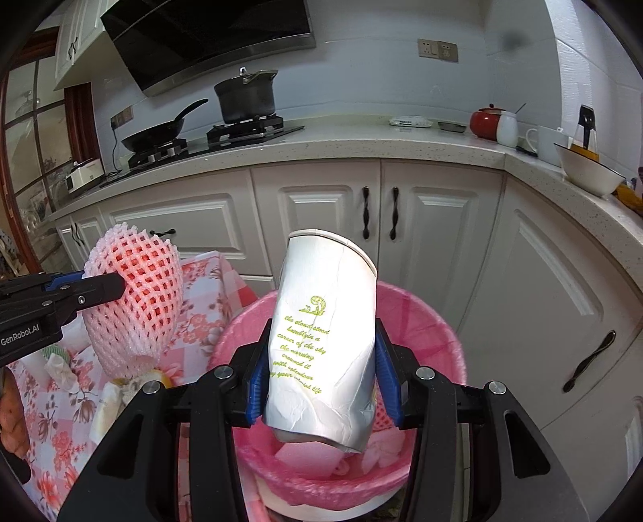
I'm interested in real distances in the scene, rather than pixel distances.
the spot at pixel [324, 115] distance from the spot at pixel [450, 110]: 55 centimetres
depth reading for the spot at pixel [348, 440]: 8 centimetres
closest to lens, the spot at pixel [402, 468] or the spot at pixel [324, 115]: The spot at pixel [402, 468]
